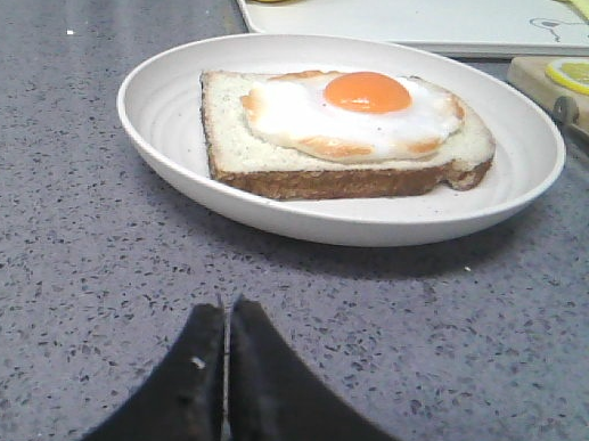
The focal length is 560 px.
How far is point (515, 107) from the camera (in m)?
0.280
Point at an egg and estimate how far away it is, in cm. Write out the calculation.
Pixel: (336, 115)
Edges: (246, 116), (461, 116)
Apparent size = 461 - 246 = 215 px
Actual size ≈ 10.5 cm
Depth = focal length * actual size / apparent size = 560 * 10.5 / 215 = 27.3 cm
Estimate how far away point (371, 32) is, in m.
0.447
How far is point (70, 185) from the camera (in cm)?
24.5
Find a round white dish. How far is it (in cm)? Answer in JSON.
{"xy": [160, 98], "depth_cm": 29.6}
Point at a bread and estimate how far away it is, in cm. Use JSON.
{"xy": [248, 163], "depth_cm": 23.3}
